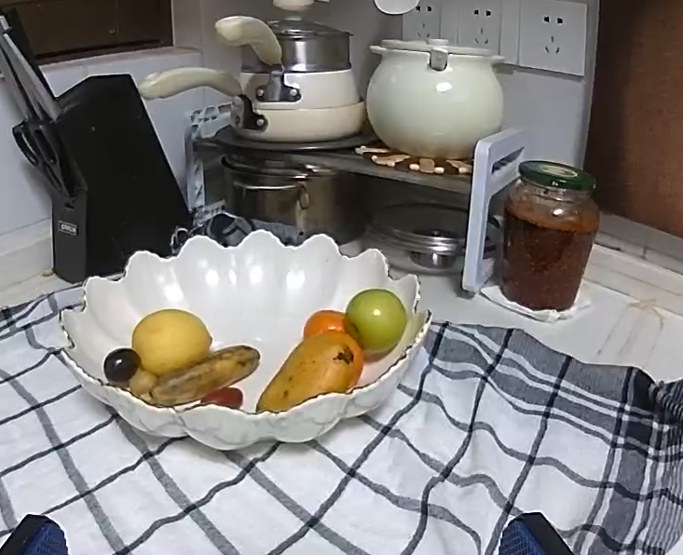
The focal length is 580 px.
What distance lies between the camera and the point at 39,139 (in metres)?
0.53

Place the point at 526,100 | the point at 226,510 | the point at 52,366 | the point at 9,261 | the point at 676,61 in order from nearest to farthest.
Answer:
1. the point at 226,510
2. the point at 52,366
3. the point at 676,61
4. the point at 9,261
5. the point at 526,100

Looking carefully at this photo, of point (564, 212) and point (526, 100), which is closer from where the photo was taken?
point (564, 212)

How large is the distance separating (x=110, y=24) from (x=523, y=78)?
0.55 meters

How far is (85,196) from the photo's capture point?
22.28 inches

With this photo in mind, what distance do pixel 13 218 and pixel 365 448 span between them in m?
0.51

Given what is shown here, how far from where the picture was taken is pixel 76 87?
59.5cm

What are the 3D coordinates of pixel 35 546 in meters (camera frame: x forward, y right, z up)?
(0.083, -0.054, -0.046)

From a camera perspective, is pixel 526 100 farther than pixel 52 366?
Yes

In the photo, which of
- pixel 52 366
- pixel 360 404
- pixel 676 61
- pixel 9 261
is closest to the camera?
pixel 360 404

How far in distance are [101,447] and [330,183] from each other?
1.406 ft

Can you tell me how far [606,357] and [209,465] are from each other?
0.38 m

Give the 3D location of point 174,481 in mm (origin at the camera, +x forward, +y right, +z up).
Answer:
(346, -108, -132)

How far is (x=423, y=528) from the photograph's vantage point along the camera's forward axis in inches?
12.50

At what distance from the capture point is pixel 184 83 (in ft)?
1.87

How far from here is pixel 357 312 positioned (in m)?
0.44

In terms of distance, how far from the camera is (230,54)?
788 mm

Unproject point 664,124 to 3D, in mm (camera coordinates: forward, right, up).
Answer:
(546, 355, 177)

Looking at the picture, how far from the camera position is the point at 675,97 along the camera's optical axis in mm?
528

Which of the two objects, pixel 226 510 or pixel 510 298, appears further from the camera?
pixel 510 298

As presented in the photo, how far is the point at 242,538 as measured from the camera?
0.31 metres

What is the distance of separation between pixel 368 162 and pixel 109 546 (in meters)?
0.46

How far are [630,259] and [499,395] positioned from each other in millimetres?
329
